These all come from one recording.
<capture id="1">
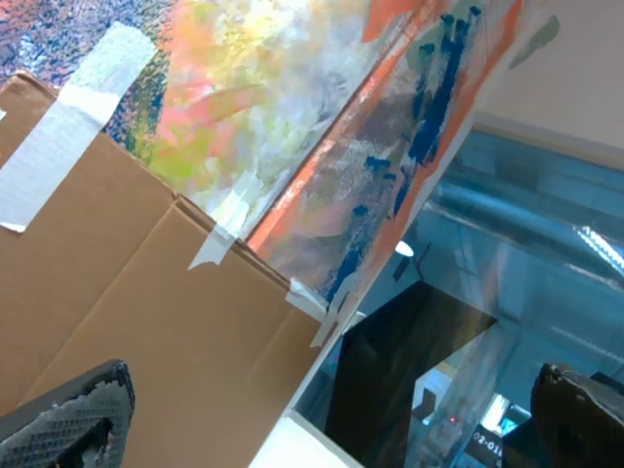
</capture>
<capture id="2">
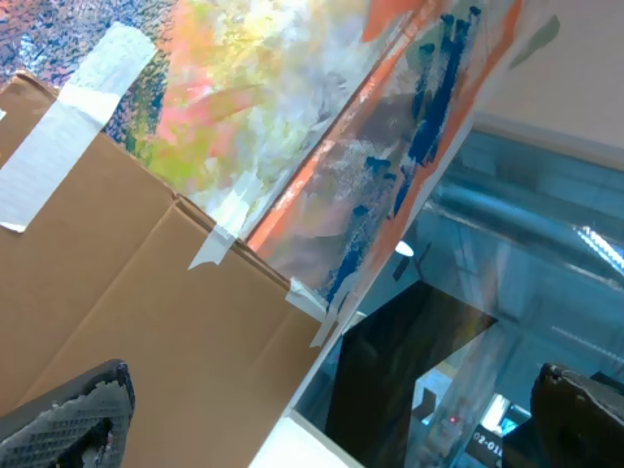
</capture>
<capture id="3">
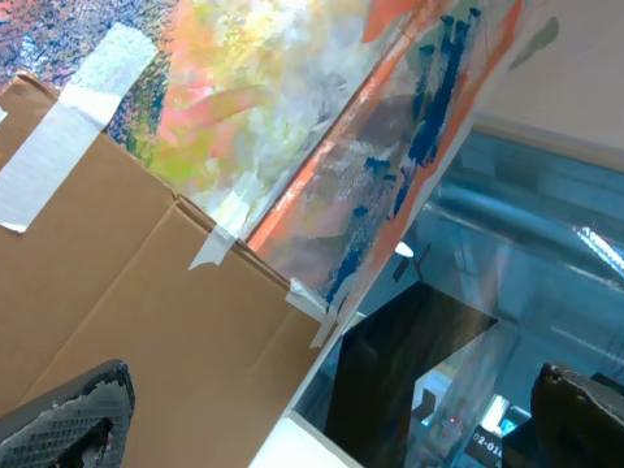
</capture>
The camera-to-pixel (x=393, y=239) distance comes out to 107.7 centimeters.
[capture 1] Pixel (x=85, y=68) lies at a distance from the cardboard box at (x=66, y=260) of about 20.6 centimeters.
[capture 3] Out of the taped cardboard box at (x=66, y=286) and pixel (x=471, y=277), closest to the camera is the taped cardboard box at (x=66, y=286).
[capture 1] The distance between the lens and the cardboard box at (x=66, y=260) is 47.4 centimeters.
